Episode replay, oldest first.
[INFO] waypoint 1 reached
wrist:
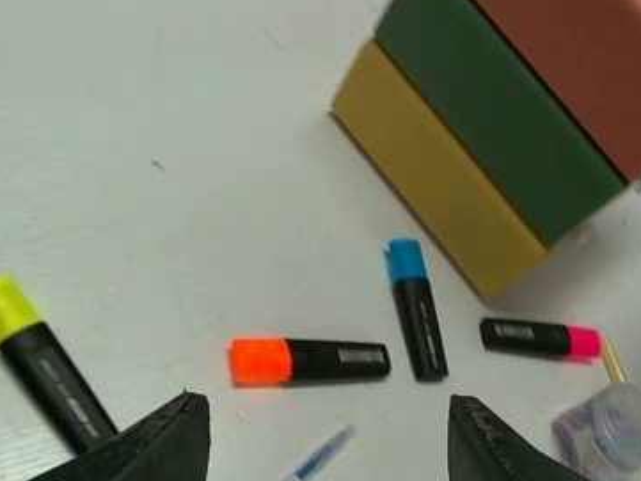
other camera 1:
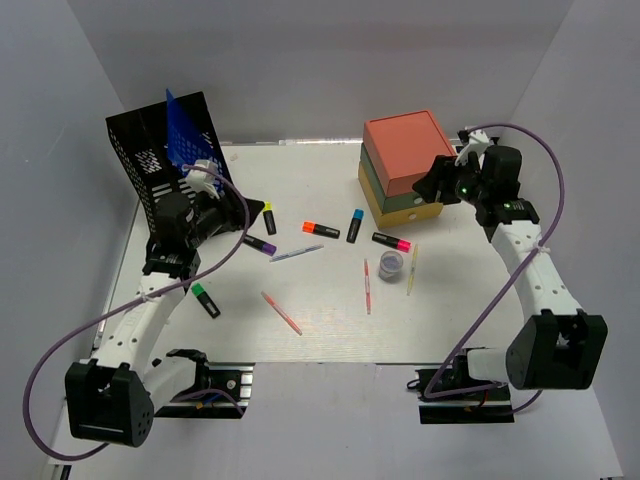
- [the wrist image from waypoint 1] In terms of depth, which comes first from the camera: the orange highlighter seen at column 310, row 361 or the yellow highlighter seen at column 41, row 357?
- The yellow highlighter
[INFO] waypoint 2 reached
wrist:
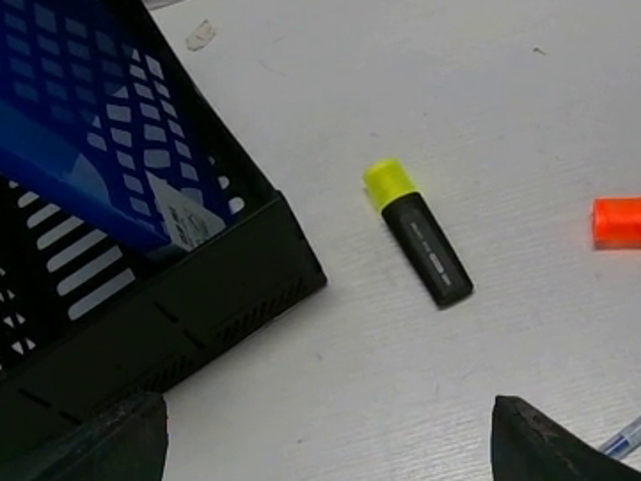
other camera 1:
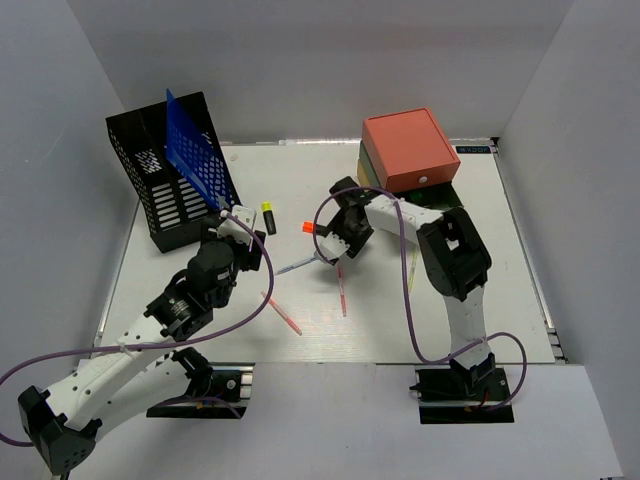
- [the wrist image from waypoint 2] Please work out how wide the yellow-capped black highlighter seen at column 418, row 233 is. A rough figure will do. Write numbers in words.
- Twenty-six millimetres
